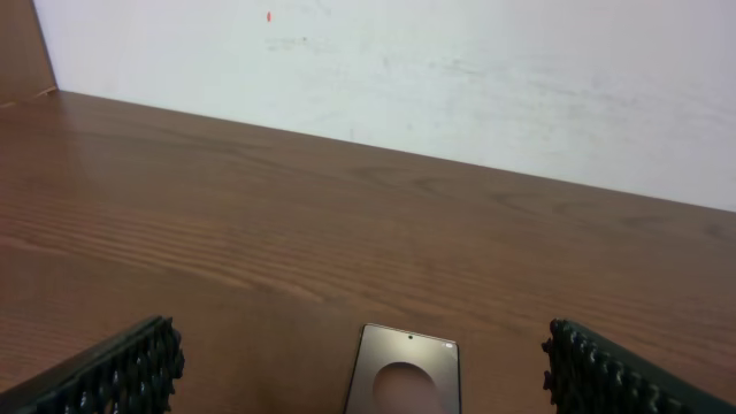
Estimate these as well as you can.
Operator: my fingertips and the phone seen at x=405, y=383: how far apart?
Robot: 7.7 inches.
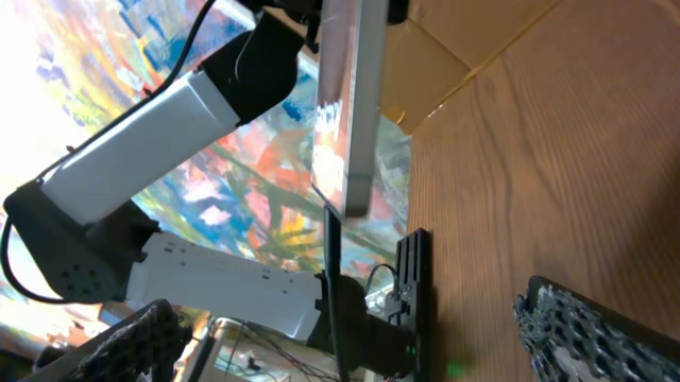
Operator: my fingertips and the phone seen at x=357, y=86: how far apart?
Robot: 2.5 inches.
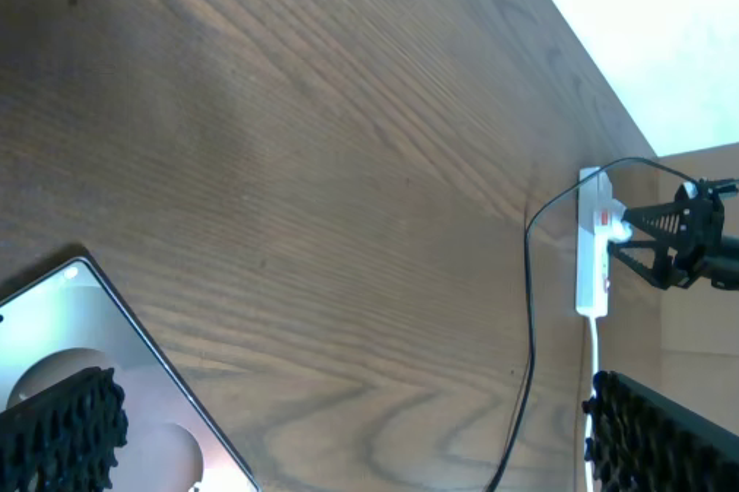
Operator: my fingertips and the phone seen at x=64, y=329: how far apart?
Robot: 6.5 inches.
